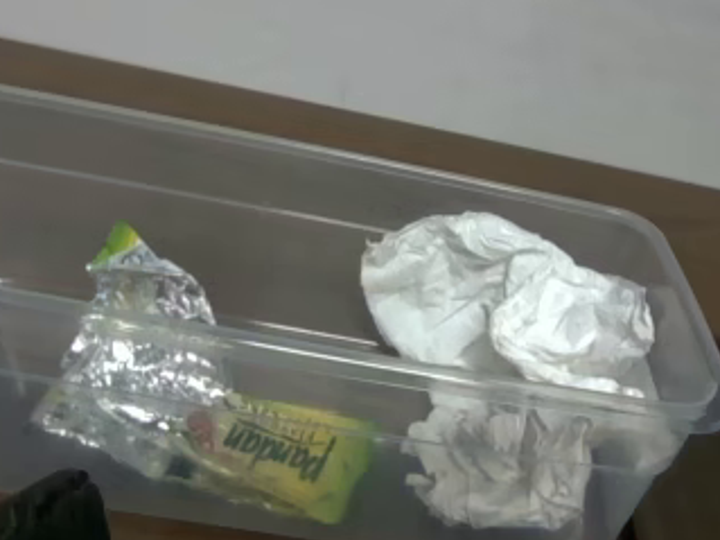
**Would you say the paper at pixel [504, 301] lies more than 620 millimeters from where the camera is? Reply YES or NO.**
NO

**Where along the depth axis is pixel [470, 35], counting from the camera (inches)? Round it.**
about 22 inches

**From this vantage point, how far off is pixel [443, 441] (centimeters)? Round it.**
about 24 centimeters

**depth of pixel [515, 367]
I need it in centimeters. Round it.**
about 29 centimeters

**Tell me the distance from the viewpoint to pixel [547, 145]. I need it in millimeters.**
about 606 millimeters

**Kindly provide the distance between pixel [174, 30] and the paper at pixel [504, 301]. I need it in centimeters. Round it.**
about 41 centimeters

